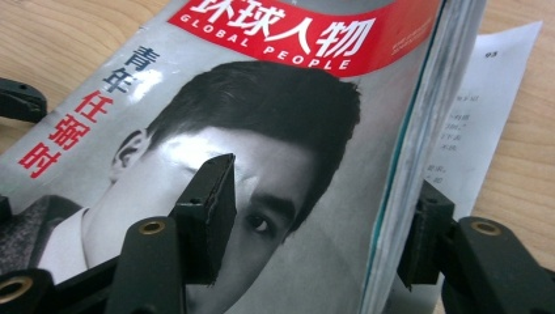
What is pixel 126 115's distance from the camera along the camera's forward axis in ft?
0.522

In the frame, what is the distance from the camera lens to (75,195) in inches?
5.45

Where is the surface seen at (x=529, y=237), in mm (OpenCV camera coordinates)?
(96, 31, 107)

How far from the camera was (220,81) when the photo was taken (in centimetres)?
16.0

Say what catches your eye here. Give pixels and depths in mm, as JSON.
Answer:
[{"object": "loose white printed page", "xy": [481, 111], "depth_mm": 131}]

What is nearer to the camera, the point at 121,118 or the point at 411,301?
the point at 411,301

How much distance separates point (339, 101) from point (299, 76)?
0.034 meters

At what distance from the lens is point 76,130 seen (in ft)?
0.515

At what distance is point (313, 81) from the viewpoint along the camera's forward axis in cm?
13.9

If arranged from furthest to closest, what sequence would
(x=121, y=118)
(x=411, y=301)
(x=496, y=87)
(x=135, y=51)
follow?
(x=135, y=51)
(x=121, y=118)
(x=496, y=87)
(x=411, y=301)

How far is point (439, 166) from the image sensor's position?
0.124m

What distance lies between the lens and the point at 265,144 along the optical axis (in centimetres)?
11.2

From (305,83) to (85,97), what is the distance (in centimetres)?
13.0

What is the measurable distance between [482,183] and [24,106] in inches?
9.03

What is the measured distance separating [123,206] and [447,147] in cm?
14.9

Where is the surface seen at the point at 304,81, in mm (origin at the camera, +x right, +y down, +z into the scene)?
(14, -37, 142)

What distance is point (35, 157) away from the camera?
15.0 cm

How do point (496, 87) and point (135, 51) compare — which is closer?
point (496, 87)
